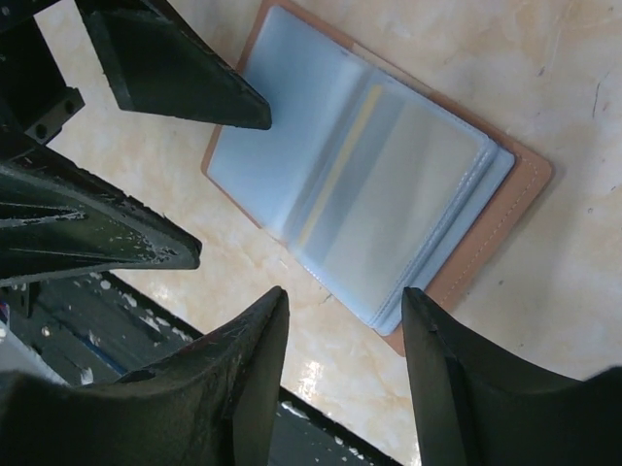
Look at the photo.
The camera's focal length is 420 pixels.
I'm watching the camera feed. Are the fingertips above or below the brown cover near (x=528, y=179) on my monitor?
below
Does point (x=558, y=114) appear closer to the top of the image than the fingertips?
yes
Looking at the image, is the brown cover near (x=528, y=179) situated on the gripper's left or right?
right
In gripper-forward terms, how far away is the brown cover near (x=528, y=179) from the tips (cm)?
3.6
